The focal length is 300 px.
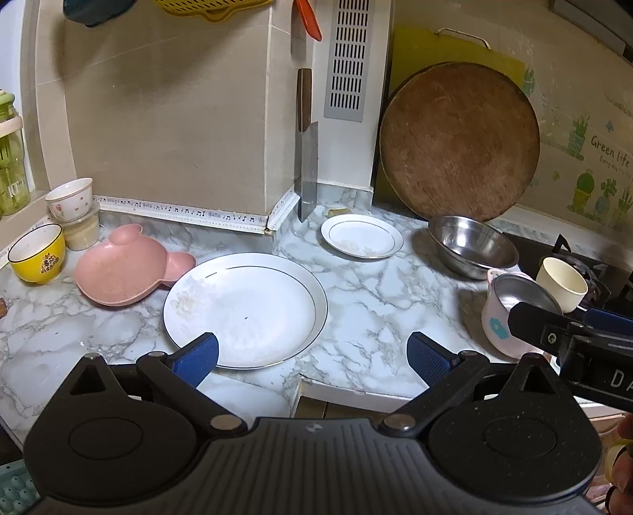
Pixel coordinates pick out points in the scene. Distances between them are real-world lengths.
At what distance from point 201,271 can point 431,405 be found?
0.38 meters

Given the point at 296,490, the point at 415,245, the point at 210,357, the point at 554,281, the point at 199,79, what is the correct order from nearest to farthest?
1. the point at 296,490
2. the point at 210,357
3. the point at 199,79
4. the point at 554,281
5. the point at 415,245

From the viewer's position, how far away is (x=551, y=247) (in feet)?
1.96

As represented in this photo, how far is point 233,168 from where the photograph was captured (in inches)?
16.06

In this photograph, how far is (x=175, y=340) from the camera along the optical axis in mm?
301

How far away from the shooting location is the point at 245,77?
326 mm

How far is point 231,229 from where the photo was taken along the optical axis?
454mm

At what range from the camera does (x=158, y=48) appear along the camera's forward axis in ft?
1.02

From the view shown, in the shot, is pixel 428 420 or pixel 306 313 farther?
pixel 306 313

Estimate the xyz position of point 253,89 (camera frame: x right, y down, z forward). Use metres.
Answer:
(-0.078, -0.228, 0.334)

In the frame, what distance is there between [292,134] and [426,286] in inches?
13.46

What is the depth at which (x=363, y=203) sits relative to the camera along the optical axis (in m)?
0.64

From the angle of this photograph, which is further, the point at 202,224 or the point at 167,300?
the point at 202,224

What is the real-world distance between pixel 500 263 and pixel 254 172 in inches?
18.04

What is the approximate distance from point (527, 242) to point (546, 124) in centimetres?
32.3

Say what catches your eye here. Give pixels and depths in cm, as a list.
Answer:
- wide steel bowl (472,246): 53.7 cm
- large white plate (245,309): 38.3 cm
- steel-lined pink bowl (494,319): 32.6 cm
- floral cup (70,200): 39.5 cm
- pink bear-shaped bowl (127,269): 42.4 cm
- small white plate (361,237): 55.1 cm

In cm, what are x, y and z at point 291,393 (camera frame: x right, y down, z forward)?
(-2.2, 13.5, 29.0)

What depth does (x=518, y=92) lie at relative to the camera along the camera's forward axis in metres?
0.41
